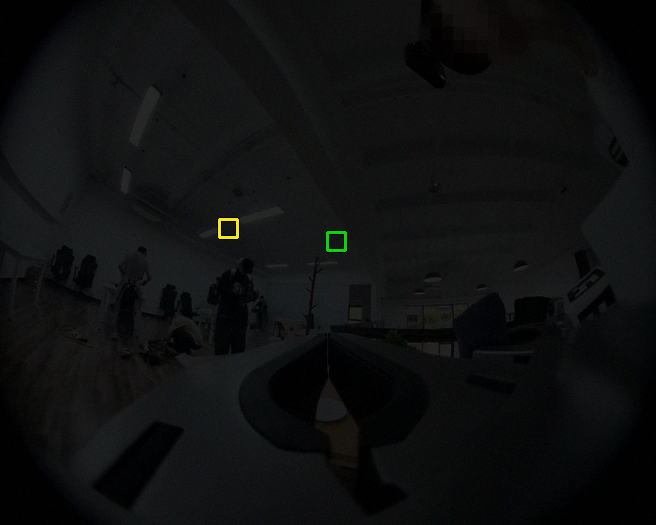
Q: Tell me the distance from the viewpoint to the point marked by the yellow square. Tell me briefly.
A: Roughly 15.1 ft from the viewpoint.
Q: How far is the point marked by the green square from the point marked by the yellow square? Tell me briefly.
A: Close to 12.0 ft.
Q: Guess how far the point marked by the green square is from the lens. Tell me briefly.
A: About 17.2 ft from the camera.
